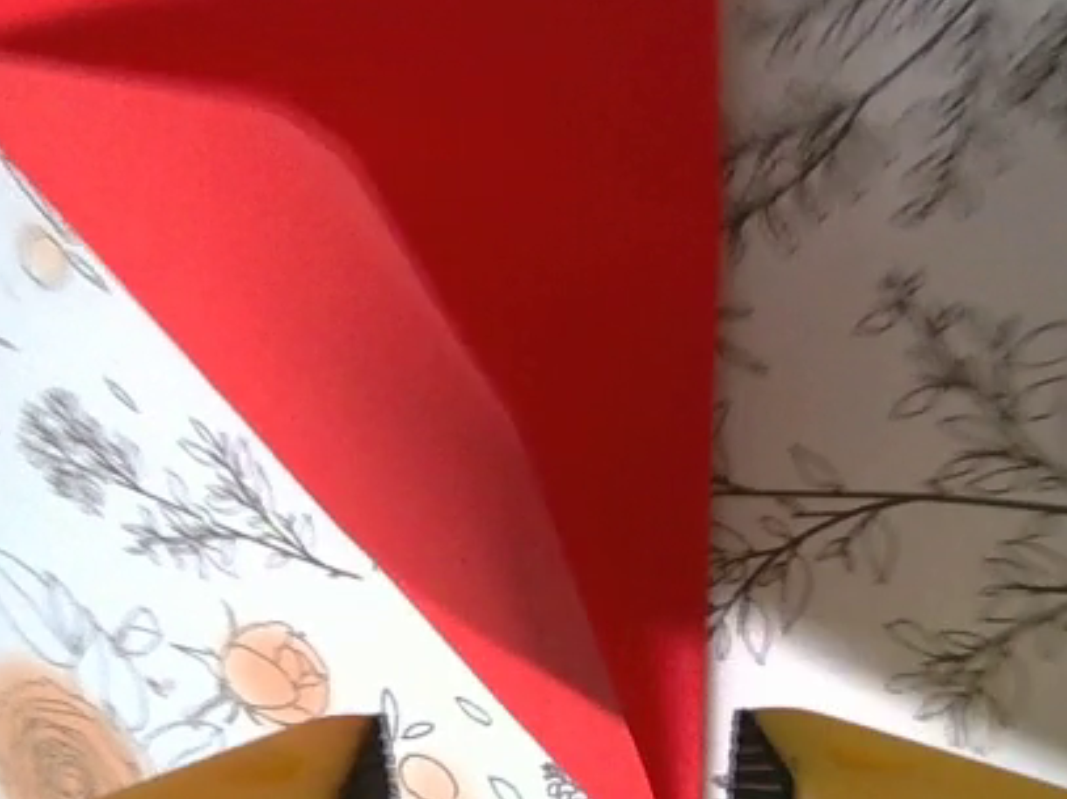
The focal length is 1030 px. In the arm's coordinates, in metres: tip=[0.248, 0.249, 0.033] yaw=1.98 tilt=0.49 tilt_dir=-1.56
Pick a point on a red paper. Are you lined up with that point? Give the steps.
Red paper: pixel (339, 27)
Spot straight below the gripper: (638, 662)
Gap right in the picture ≈ -0.030 m
Gap up in the picture ≈ 0.066 m
Picture right, in the arm's axes = (cos(yaw), sin(yaw)) = (cos(1.98), sin(1.98)) = (-0.398, 0.917)
Picture up, in the arm's axes = (-sin(yaw), cos(yaw)) = (-0.917, -0.398)
Move = gap right * picture right + gap up * picture up = -0.030 * (-0.398, 0.917) + 0.066 * (-0.917, -0.398) = (-0.049, -0.054) m
Goal = tip + move = (0.248, 0.249) + (-0.049, -0.054) = (0.199, 0.195) m
Distance to move = sqrt((-0.049)^2 + (-0.054)^2) = 0.073 m
Lined up (within 0.02 m)? 0.073 >= 0.02, so no
